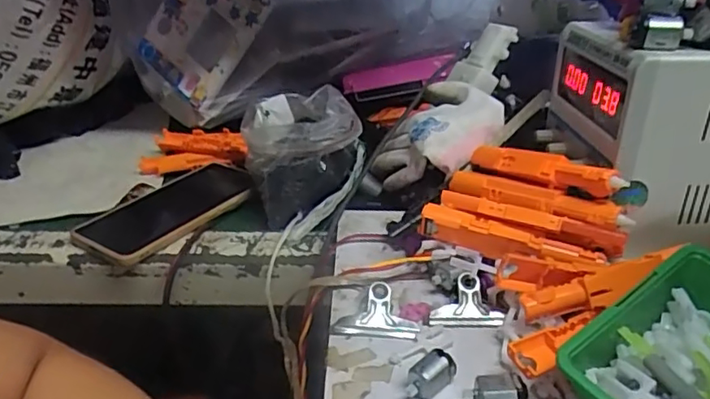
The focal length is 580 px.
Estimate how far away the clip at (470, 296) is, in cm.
38.3
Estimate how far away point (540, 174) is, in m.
0.396
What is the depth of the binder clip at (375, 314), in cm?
37.9
